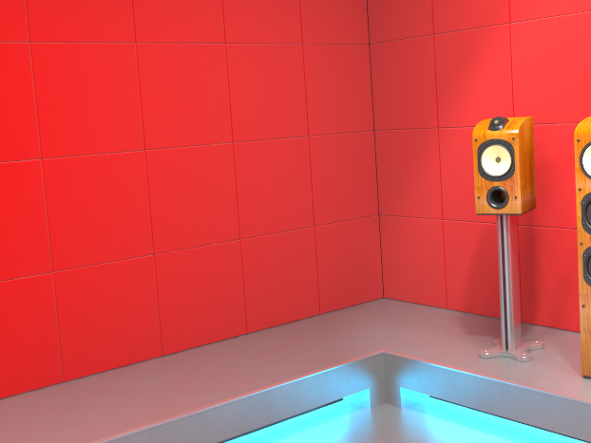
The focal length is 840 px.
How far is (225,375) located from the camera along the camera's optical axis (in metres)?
3.74

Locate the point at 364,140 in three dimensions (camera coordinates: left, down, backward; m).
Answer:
(-0.40, -0.47, -4.86)

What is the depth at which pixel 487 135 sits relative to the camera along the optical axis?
3566 millimetres

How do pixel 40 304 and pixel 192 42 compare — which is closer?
pixel 40 304

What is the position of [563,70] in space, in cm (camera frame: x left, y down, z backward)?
(-125, -70, -386)

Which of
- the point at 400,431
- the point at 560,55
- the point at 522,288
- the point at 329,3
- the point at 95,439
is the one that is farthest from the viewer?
the point at 329,3

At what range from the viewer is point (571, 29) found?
3.80m

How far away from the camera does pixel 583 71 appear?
3782 millimetres

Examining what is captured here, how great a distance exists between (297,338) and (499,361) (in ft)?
3.53

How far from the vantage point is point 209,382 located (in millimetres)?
3651

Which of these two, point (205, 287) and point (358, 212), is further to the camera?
point (358, 212)

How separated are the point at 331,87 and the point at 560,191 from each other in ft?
4.64

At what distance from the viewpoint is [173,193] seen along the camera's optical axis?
4.10 metres

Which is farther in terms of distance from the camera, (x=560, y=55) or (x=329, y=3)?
(x=329, y=3)

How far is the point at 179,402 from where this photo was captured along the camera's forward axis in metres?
3.42

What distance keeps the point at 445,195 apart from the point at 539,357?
1.17 meters

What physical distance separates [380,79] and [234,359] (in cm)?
186

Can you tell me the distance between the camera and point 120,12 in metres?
3.87

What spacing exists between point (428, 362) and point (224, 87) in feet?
5.55

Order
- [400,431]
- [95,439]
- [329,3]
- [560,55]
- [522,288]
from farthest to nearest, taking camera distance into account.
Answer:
[329,3]
[522,288]
[560,55]
[400,431]
[95,439]

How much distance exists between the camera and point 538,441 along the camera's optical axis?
3384 mm

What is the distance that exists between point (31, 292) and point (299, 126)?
5.47ft

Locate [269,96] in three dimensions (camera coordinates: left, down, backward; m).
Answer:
(0.14, -0.66, -4.42)
